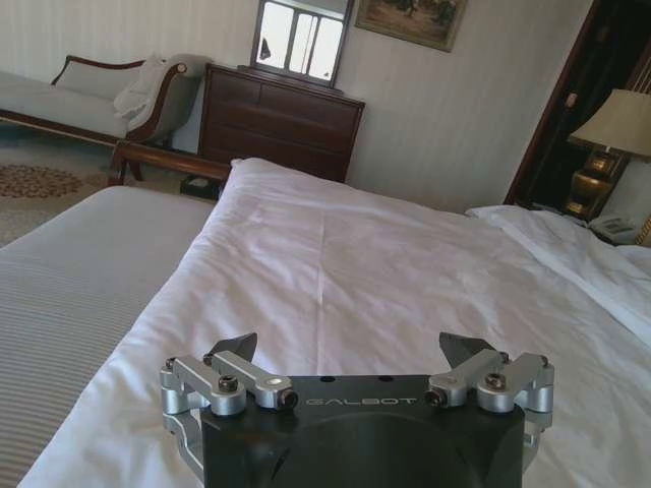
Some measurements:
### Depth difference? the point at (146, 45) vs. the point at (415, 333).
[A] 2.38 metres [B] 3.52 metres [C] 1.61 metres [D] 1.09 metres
A

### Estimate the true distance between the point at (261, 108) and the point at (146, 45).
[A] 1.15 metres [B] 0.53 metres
A

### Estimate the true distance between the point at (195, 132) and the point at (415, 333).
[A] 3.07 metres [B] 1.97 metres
A

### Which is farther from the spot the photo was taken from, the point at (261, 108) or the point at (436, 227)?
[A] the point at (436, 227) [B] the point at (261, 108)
B

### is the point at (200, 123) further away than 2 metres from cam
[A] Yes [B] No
A

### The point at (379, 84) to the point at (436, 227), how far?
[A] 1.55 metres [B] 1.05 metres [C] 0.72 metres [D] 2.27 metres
D

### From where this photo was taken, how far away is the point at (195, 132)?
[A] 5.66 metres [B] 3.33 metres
B

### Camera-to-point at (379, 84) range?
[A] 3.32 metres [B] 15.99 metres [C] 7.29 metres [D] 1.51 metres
A

